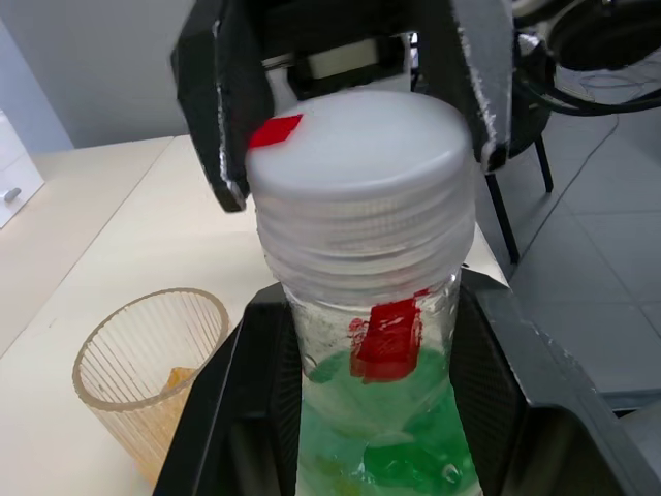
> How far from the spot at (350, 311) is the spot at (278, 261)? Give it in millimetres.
15 millimetres
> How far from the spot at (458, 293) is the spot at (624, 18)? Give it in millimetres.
208 millimetres
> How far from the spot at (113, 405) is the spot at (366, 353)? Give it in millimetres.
139 millimetres
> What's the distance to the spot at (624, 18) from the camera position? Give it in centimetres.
19.5 centimetres
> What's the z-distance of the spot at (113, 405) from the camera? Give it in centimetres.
16.6 centimetres
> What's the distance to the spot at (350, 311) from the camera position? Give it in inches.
2.7 inches
